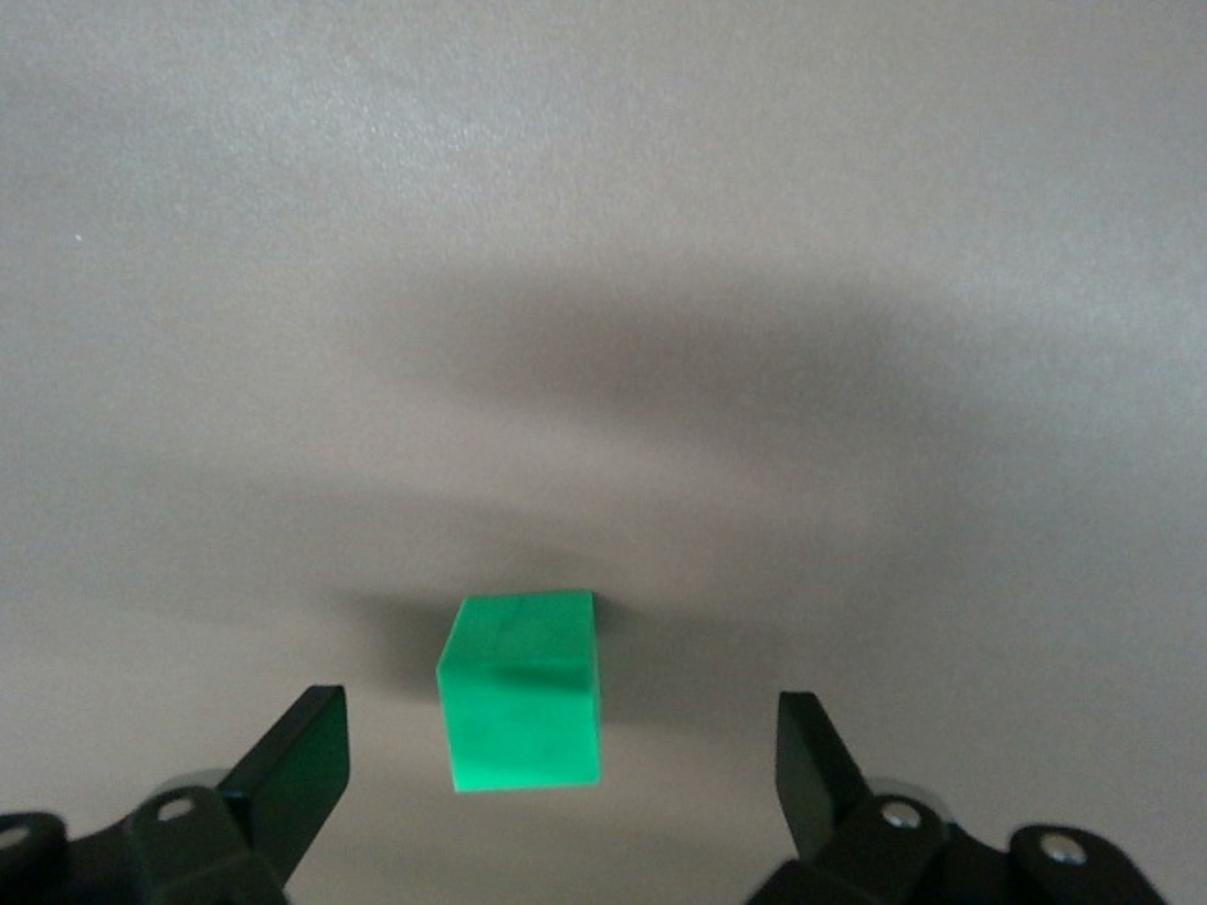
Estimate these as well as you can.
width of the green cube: 1.3 inches
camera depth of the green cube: 6.2 inches
